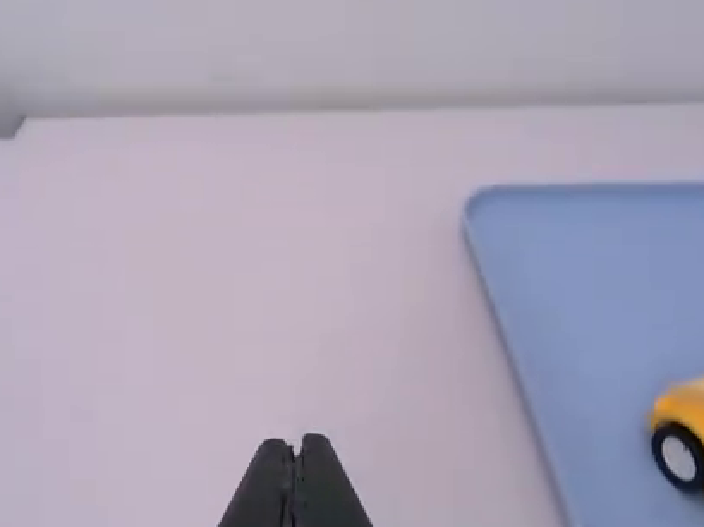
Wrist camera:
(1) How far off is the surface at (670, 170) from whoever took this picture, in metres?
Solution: 0.490 m
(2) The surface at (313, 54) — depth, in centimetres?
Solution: 54.1 cm
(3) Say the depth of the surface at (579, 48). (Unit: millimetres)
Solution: 562 mm
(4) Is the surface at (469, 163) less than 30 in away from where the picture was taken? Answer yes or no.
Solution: yes
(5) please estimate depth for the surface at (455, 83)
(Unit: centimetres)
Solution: 57.1 cm
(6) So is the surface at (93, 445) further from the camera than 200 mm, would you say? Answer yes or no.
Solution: yes
